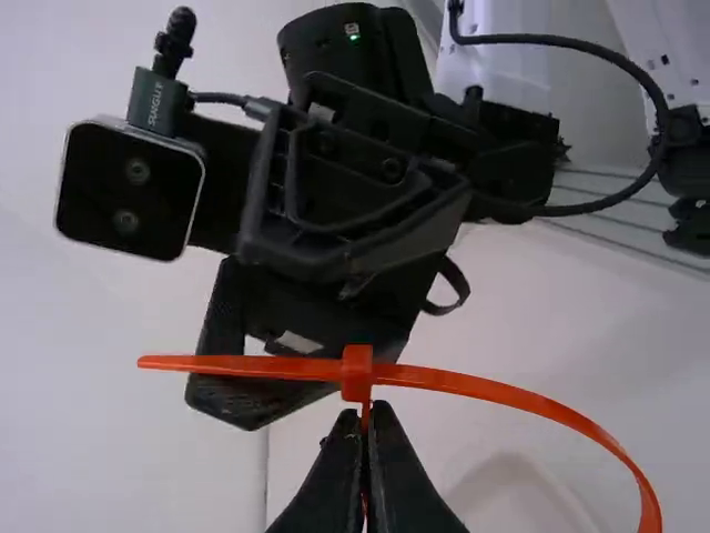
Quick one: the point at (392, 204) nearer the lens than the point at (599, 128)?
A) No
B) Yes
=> B)
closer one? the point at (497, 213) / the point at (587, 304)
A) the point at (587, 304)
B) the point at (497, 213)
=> B)
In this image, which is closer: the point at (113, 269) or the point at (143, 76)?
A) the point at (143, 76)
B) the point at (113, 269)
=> A)
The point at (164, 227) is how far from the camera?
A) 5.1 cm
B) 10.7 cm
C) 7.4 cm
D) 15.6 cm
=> D)
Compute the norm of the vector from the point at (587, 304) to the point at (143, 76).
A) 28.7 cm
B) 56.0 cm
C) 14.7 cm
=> B)
